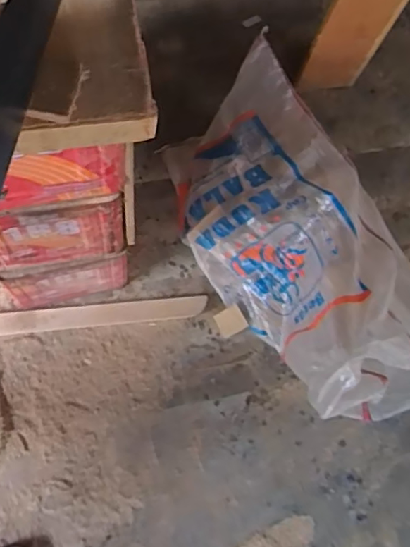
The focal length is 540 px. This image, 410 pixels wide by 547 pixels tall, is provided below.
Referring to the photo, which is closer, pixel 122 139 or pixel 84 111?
pixel 84 111

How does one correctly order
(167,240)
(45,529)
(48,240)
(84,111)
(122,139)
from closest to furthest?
(84,111) → (122,139) → (48,240) → (45,529) → (167,240)

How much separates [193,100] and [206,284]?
46.2 centimetres

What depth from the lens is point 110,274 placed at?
41.54 inches

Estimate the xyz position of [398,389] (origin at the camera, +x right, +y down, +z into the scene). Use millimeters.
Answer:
(370, 216, 1119)

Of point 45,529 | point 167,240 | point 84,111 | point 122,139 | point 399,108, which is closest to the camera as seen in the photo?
point 84,111

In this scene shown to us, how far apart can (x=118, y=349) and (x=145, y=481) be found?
24.8 cm

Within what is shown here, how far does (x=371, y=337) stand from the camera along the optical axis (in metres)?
0.895

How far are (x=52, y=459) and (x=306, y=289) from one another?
0.594 m

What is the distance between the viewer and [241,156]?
3.686 feet

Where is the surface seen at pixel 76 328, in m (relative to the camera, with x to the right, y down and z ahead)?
(-0.272, 0.112, 1.154)

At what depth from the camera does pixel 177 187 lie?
1.180 meters

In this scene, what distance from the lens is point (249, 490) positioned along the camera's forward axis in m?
1.101

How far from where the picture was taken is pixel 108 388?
113.5cm

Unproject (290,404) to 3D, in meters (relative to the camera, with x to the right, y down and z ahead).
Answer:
(0.169, 0.255, 1.157)

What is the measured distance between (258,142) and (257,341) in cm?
41.9

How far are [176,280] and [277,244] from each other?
23.6 cm

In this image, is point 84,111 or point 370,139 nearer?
point 84,111

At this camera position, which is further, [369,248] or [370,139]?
[370,139]

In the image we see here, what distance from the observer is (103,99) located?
1.433 feet

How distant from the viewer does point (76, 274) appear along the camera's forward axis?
0.994m

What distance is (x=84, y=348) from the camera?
1.148 meters

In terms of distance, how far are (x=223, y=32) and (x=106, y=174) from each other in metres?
0.919
